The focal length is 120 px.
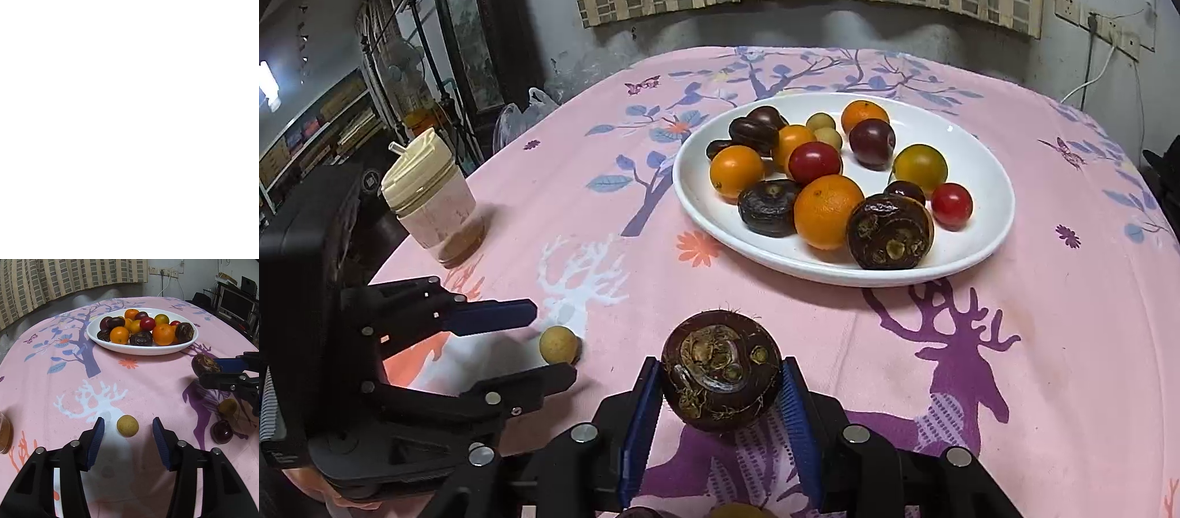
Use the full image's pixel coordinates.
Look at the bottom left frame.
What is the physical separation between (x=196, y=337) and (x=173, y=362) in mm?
78

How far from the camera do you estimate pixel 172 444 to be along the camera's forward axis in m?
0.08

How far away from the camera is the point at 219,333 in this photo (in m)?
0.28

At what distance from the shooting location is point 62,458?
5.9 cm

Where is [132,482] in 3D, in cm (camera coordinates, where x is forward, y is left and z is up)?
(9.6, -0.3, -9.3)

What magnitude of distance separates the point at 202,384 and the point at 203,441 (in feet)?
0.23

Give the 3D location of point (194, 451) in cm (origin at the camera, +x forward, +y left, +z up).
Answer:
(6.4, -4.3, -4.1)

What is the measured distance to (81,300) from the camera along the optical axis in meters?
0.74

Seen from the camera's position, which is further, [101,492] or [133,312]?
[133,312]

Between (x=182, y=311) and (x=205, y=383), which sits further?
(x=182, y=311)

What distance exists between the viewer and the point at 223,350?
0.751 ft

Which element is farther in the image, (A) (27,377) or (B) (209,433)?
(A) (27,377)

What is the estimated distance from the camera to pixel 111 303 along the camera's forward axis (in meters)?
0.43

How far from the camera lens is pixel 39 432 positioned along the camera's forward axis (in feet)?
0.42

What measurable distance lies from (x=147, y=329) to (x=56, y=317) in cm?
46.9

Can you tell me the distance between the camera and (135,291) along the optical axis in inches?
32.46

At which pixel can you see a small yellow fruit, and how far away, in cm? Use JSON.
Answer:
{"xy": [127, 425], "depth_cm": 12.0}

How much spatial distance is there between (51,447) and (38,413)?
0.06 m
